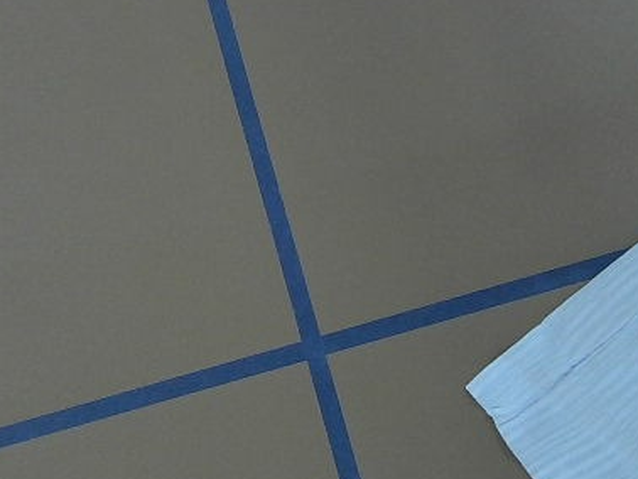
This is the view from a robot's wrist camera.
| the spot at pixel x=198, y=49 depth value | 17 inches |
| the spot at pixel x=610, y=129 depth estimate | 16 inches |
| camera depth of the spot at pixel x=183, y=238 | 16 inches |
| straight-line distance the spot at pixel x=605, y=292 to the spot at pixel x=183, y=238 | 8 inches |
| measured depth of the spot at pixel x=635, y=226 | 16 inches |
| distance between the spot at pixel x=198, y=49 and the spot at pixel x=610, y=129 | 9 inches |
